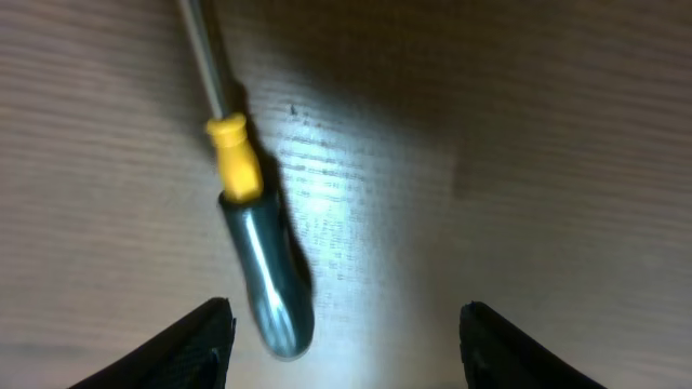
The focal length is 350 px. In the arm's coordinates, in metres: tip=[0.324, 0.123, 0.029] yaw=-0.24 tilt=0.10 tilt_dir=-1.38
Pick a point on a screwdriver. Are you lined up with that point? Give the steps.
Screwdriver: at (279, 296)
Spot straight below the gripper: (341, 228)
Gap right in the image: about -0.022 m
Gap up in the image: about -0.018 m
Image right, in the arm's axes = (cos(yaw), sin(yaw)) = (cos(-0.24), sin(-0.24)) = (0.971, -0.238)
Image up, in the arm's axes = (-sin(yaw), cos(yaw)) = (0.238, 0.971)
Move = gap right * image right + gap up * image up = -0.022 * (0.971, -0.238) + (-0.018) * (0.238, 0.971) = (-0.026, -0.012) m
Goal = tip + move = (0.324, 0.123) + (-0.026, -0.012) = (0.298, 0.111) m
Distance to move = sqrt((-0.026)^2 + (-0.012)^2) = 0.029 m
Lined up (within 0.02 m)? 0.029 >= 0.02, so no
